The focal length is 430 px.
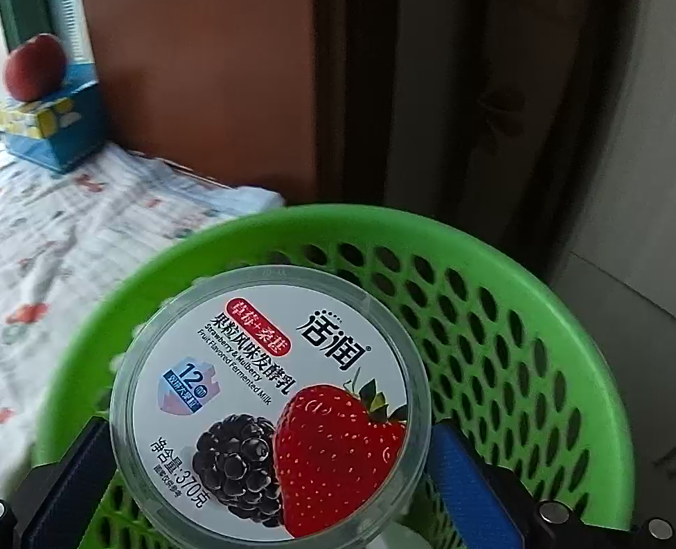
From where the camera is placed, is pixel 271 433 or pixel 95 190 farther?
pixel 95 190

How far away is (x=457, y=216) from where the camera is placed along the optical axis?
63.4 centimetres

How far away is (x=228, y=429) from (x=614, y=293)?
49.3cm

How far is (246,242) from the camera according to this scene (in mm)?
247

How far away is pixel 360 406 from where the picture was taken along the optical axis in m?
0.11

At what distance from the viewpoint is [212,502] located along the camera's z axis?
0.294 ft

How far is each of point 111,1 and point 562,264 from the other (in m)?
0.56

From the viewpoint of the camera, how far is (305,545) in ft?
0.28

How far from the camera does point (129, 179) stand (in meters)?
0.38

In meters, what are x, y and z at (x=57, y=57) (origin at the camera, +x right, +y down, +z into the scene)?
(-0.325, -0.277, 0.389)

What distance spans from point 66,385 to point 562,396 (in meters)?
0.24

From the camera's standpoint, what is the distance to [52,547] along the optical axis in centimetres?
5.6

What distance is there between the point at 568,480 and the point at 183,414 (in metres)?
0.18

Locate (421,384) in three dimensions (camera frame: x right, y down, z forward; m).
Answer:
(0.023, 0.029, 0.112)

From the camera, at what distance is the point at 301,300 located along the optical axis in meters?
0.12

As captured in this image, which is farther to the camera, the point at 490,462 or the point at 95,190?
the point at 95,190

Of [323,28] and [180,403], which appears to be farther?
[323,28]

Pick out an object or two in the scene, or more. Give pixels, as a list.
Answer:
- green mesh basket (545,302)
